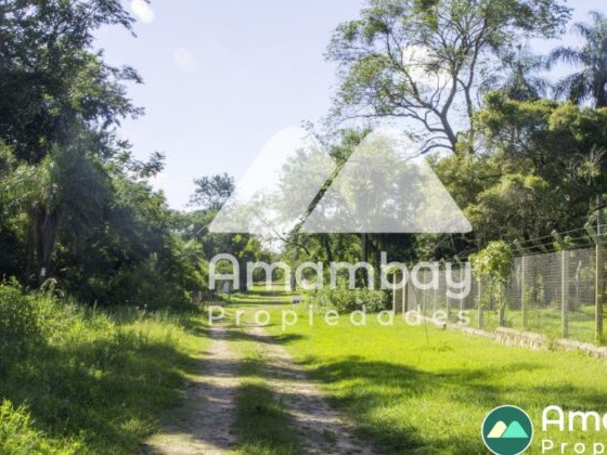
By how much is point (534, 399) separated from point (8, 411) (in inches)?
241

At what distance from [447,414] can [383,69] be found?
27.0 m

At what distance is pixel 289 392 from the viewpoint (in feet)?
38.6

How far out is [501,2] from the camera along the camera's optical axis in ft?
101

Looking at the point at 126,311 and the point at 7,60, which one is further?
the point at 126,311

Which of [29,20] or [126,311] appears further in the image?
[126,311]

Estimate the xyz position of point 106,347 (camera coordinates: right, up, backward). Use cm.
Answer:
(-350, -214, -1313)

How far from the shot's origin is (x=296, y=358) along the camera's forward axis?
1706 centimetres

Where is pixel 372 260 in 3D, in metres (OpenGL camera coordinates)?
(4.19, -2.01, -43.91)

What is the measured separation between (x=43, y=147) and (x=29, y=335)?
12.1 ft

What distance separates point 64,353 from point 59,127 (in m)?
4.65

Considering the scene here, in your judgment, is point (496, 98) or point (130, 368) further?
point (496, 98)

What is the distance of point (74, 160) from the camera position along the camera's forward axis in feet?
77.0

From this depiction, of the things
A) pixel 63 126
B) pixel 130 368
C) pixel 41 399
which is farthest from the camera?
pixel 63 126

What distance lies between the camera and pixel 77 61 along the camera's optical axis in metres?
14.9

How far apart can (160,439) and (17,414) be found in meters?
1.99

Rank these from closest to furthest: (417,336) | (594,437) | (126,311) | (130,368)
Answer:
1. (594,437)
2. (130,368)
3. (417,336)
4. (126,311)

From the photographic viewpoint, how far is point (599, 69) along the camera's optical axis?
1258 inches

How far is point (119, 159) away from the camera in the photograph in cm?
3629

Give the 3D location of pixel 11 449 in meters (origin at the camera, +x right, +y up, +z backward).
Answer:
(-2.34, -1.78, -5.94)

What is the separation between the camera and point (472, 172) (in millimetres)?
28833

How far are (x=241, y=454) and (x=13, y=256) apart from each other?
21.3 m

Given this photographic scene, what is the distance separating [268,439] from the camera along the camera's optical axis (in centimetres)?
796
